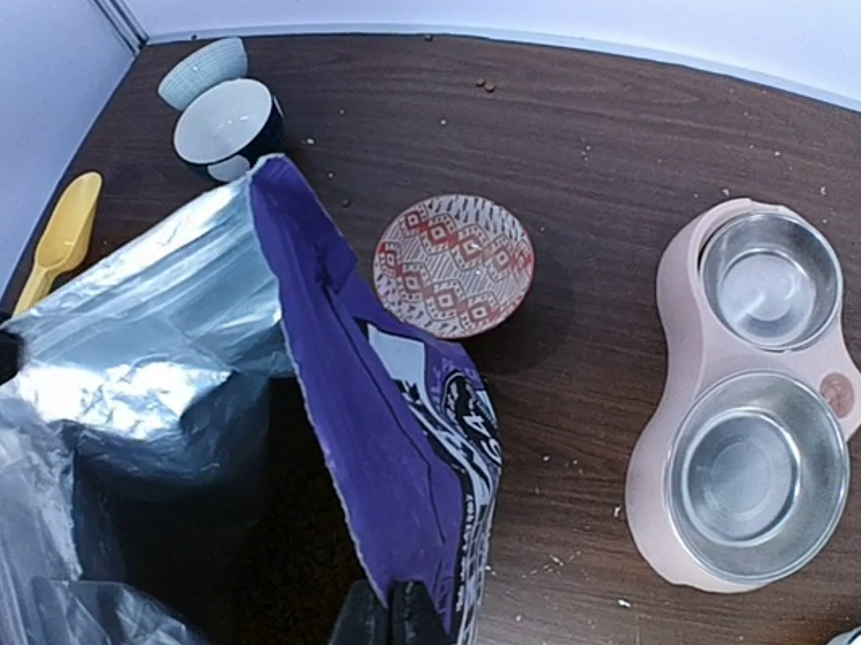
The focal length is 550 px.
Do I correct left or right to get aligned with the red-patterned bowl located at <453, 265>?
Should be right.
How far in the gripper's pointing direction does the red-patterned bowl located at <453, 265> lie beyond the fingertips?
That'd be 35.6 cm.
